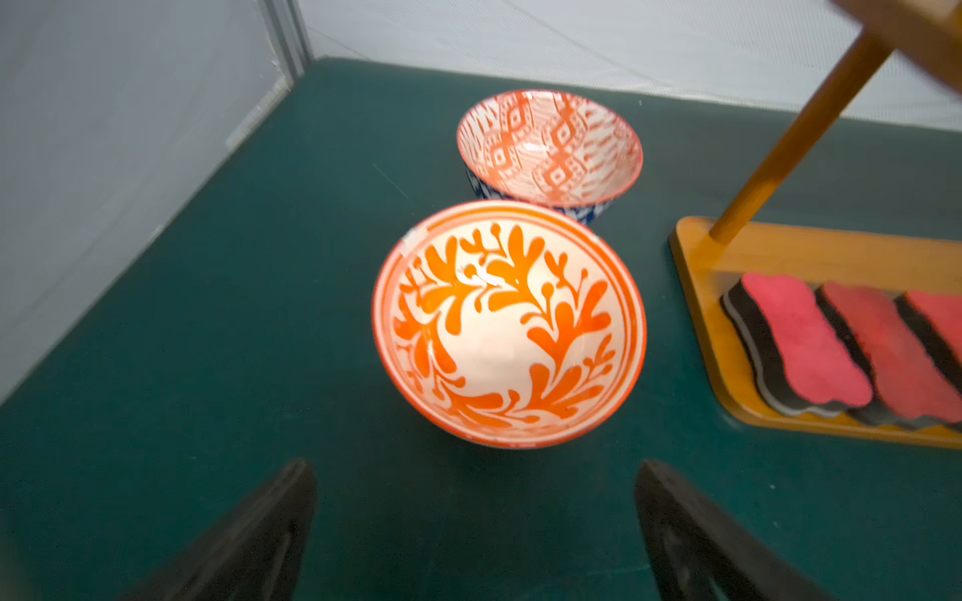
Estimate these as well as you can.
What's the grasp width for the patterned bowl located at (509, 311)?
4.4 inches
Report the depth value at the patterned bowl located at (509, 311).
7.4 inches
